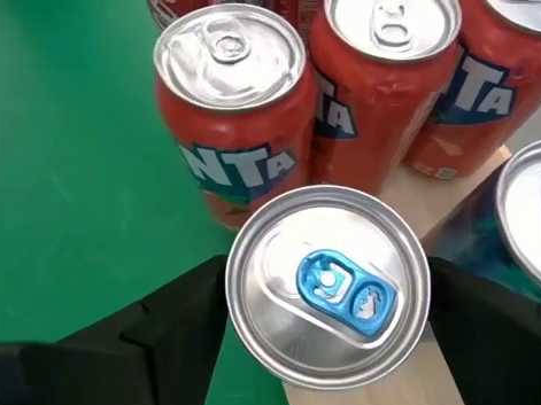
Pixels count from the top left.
Question: From the blue-and-silver Red Bull can @ column 329, row 271, how far is the red canned beverage @ column 237, row 84, in inches? Number only.
Answer: 3.2

Question: The blue-and-silver Red Bull can @ column 329, row 271 less wide than 1 inch?
Answer: No

Question: Say which is more distant from the camera: the blue-and-silver Red Bull can @ column 329, row 271 or the red canned beverage @ column 237, row 84.
Answer: red canned beverage

